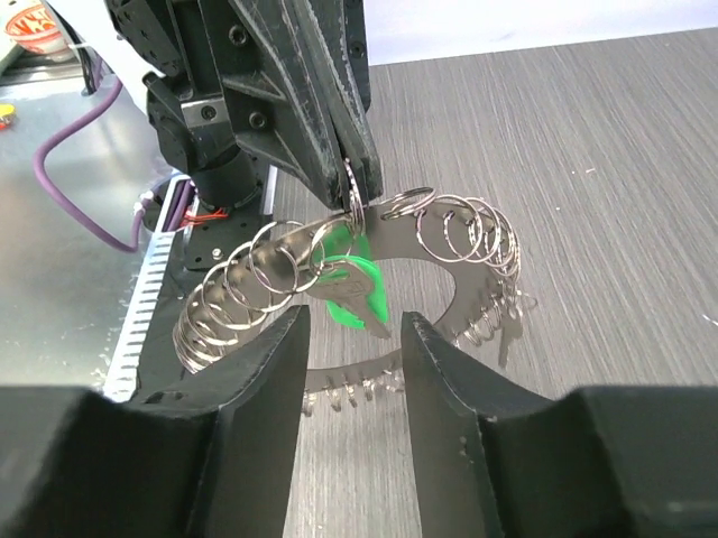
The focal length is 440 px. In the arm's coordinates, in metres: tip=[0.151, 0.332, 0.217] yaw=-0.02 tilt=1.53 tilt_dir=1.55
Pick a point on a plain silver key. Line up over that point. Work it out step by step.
Plain silver key: pixel (350, 290)
Where the gripper would land: (380, 465)
Offset right in the picture ≈ -0.001 m
Offset up in the picture ≈ 0.015 m
Picture right, in the arm's axes = (cos(yaw), sin(yaw)) = (cos(-0.02), sin(-0.02)) = (1.000, -0.020)
Picture up, in the arm's axes = (-sin(yaw), cos(yaw)) = (0.020, 1.000)
Move = offset right * picture right + offset up * picture up = -0.001 * (1.000, -0.020) + 0.015 * (0.020, 1.000) = (-0.001, 0.015) m
Goal = tip + move = (0.151, 0.332) + (-0.001, 0.015) = (0.150, 0.347) m
Distance to move = sqrt((-0.001)^2 + 0.015^2) = 0.015 m
Lined up to begin with (within 0.02 m)? 0.015 < 0.02, so yes
